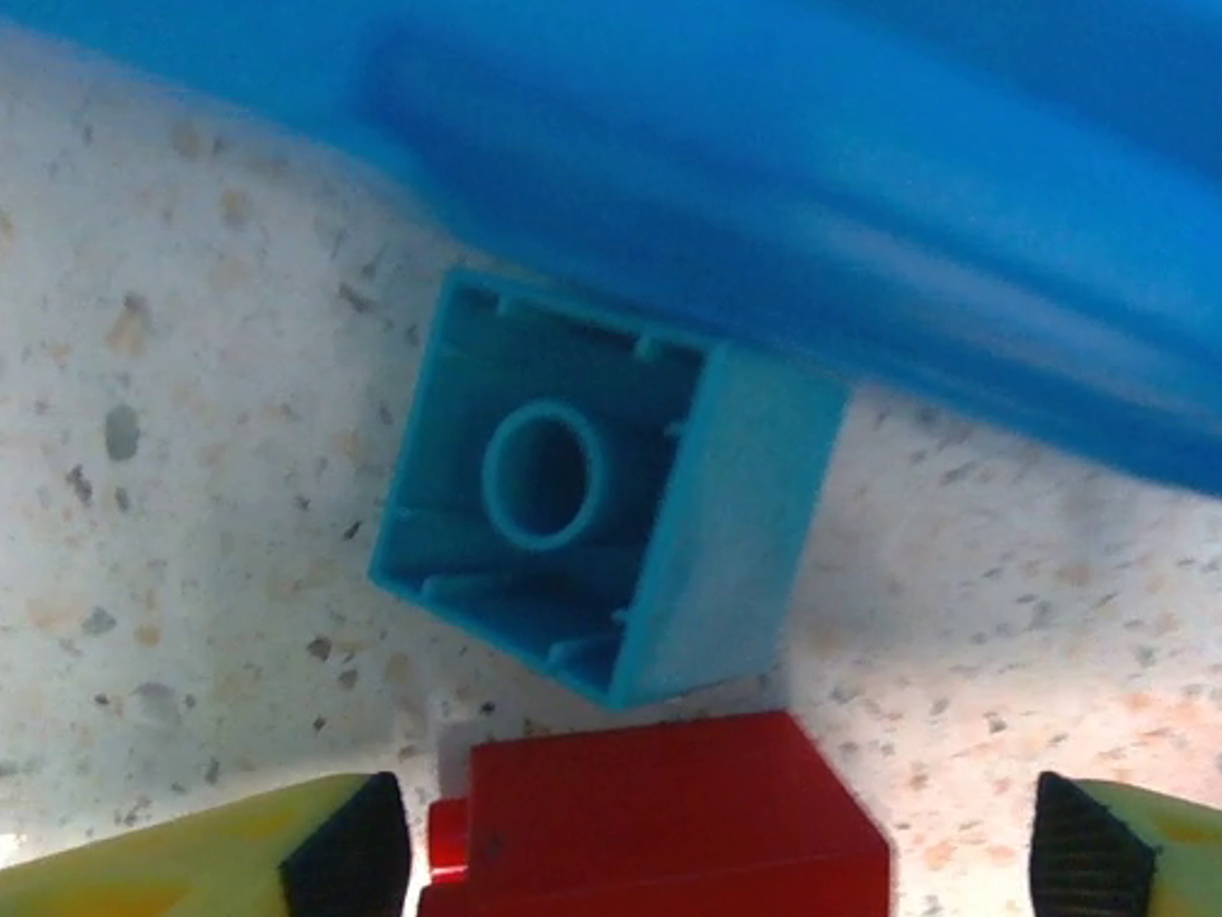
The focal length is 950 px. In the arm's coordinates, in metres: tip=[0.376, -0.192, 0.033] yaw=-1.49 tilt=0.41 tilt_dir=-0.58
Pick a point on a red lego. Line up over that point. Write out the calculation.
Red lego: at (665, 891)
Spot straight below the gripper: (718, 825)
Error right in the picture ≈ -0.008 m
Error up in the picture ≈ 0.001 m
Picture right, in the arm's axes = (cos(yaw), sin(yaw)) = (cos(-1.49), sin(-1.49)) = (0.081, -0.997)
Picture up, in the arm's axes = (-sin(yaw), cos(yaw)) = (0.997, 0.081)
Move = error right · picture right + error up · picture up = -0.008 · (0.081, -0.997) + 0.001 · (0.997, 0.081) = (0.000, 0.008) m
Goal = tip + move = (0.376, -0.192) + (0.000, 0.008) = (0.376, -0.184) m
Distance to move = √(0.000² + 0.008²) = 0.008 m
Already lined up (within 0.02 m)? 0.008 < 0.02, so yes
